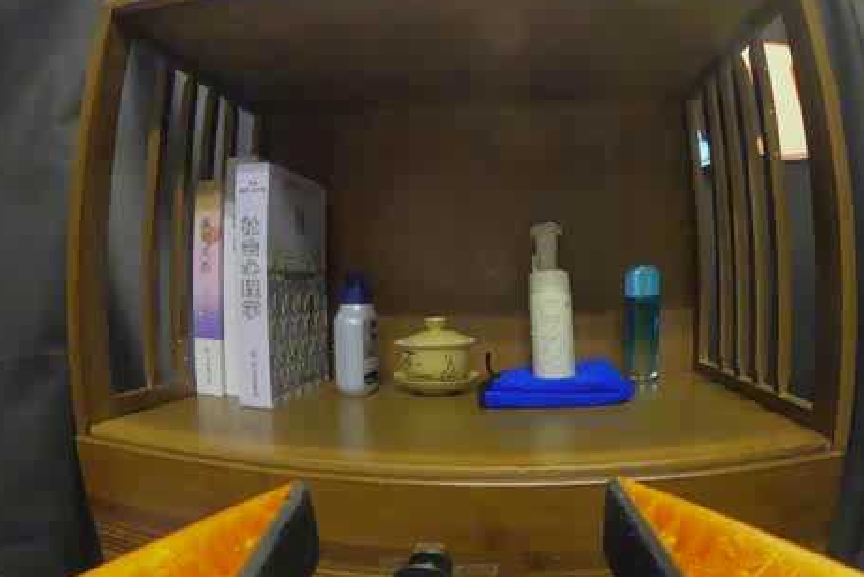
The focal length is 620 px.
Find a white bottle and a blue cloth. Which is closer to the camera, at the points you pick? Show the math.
White bottle: pixel (553, 286), depth ~ 62.0 cm
Blue cloth: pixel (519, 389), depth ~ 52.9 cm
Comparison: 52.9 < 62.0
Answer: blue cloth
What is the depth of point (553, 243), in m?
0.644
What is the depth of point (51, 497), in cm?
79.0
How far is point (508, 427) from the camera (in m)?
0.452
